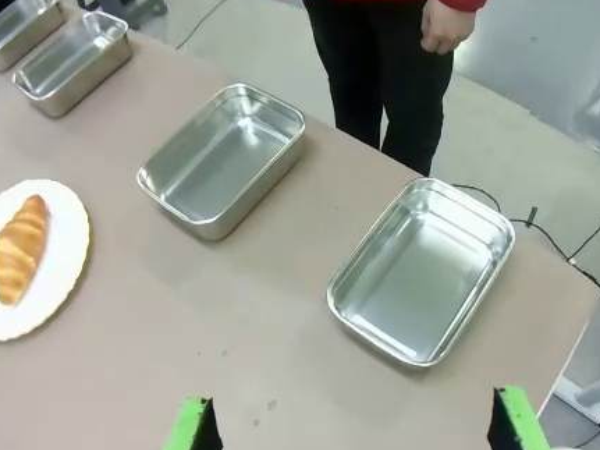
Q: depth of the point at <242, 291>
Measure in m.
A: Estimated at 0.533 m.
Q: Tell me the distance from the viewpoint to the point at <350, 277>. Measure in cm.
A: The point at <350, 277> sits about 50.6 cm away.
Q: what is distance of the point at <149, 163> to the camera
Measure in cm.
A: Maybe 56.9 cm.
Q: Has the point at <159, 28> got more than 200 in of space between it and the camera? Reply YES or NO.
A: NO
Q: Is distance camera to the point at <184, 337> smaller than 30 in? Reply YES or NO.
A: YES
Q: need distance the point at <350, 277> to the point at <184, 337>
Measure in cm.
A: Roughly 18.5 cm.
